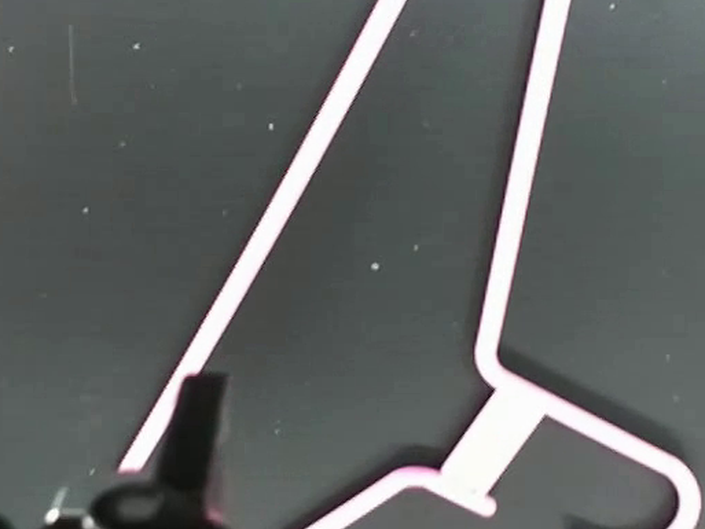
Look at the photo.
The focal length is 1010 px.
More than 20 cm between the camera and the spot at (542,102)? Answer yes or no.
=> Yes.
What's the range from the camera to the spot at (271,322) in cm? Number only.
=> 36
How far does the camera sit from the spot at (102,215) in cm? Number only.
=> 34
Is the spot at (24,426) more distant from the camera than 50 cm? Answer yes or no.
=> No.
Range to the spot at (524,226) in cm? Number only.
=> 34
Has the spot at (29,234) got more than 20 cm of space between it and the camera? Answer yes or no.
=> Yes.
Distance from the spot at (102,215) to the spot at (524,226) in cm? Number only.
=> 14
